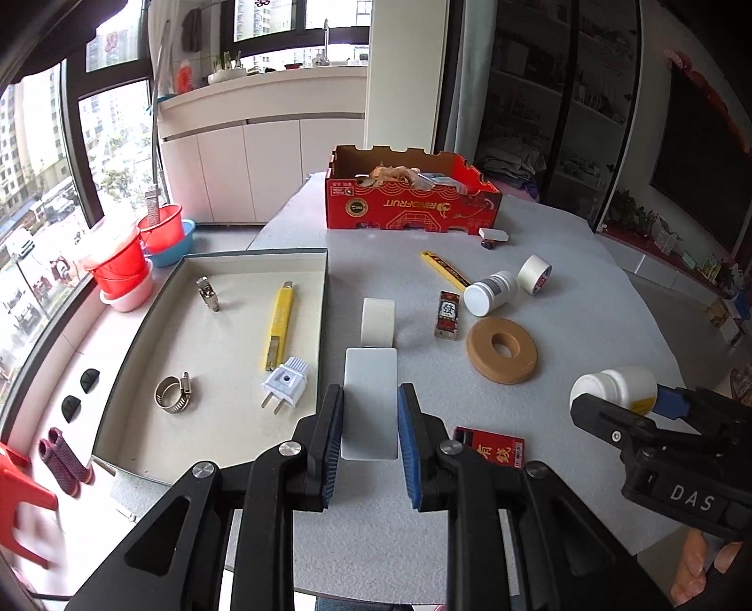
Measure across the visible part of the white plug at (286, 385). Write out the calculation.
True size ~ 3.3 cm
Edges: (268, 376), (302, 394)
Apparent size = sqrt((302 - 268)**2 + (394 - 376)**2) = 38 px
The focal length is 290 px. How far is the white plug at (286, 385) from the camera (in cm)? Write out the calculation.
Distance = focal length * true size / apparent size = 290 * 3.3 / 38 = 25.2 cm
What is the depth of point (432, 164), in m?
0.59
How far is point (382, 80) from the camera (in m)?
0.76
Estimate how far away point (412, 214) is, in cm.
44.4
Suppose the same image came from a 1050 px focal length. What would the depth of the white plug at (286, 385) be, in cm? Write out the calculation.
Distance = focal length * true size / apparent size = 1050 * 3.3 / 38 = 91.2 cm
